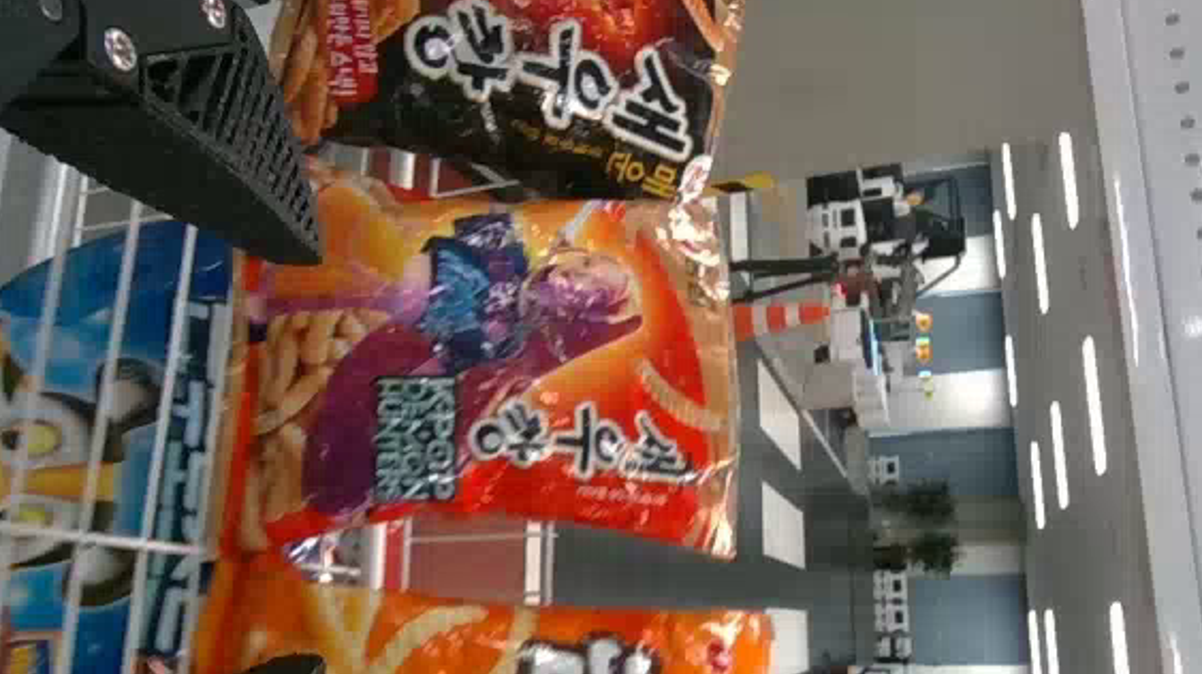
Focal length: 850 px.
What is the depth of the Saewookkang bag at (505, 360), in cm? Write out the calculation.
Real size ~ 20.3 cm
Edges: (249, 357), (734, 364)
Size in pixels = sqrt((734 - 249)**2 + (364 - 357)**2) = 485 px
Depth = focal length * real size / size in pixels = 850 * 20.3 / 485 = 35.6 cm
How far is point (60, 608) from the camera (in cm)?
36.3
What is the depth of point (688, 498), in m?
0.360
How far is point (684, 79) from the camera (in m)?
0.394
